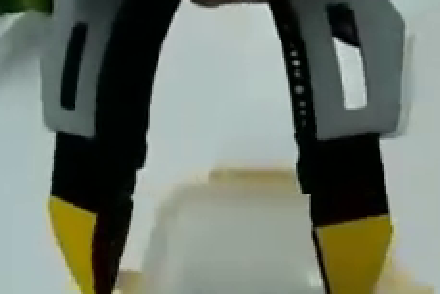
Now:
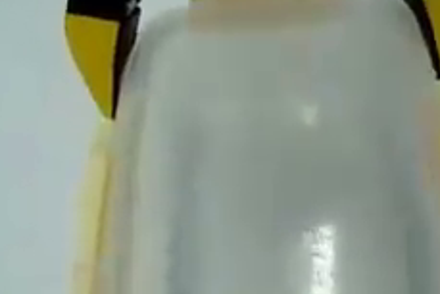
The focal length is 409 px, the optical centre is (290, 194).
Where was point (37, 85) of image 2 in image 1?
[37, 279]
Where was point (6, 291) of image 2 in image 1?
out of view
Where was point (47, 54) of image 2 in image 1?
[49, 244]
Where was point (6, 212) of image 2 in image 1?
out of view
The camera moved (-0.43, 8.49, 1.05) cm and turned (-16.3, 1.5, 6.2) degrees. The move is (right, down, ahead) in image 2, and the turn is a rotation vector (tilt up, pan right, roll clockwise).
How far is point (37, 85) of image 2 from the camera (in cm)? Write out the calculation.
Same point in image 1: (37, 279)
Lens distortion: too large to triangulate
Depth ~ 23.8 cm
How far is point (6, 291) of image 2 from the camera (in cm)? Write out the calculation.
Same point in image 1: out of view, so can't triangulate
Depth ~ 18.1 cm
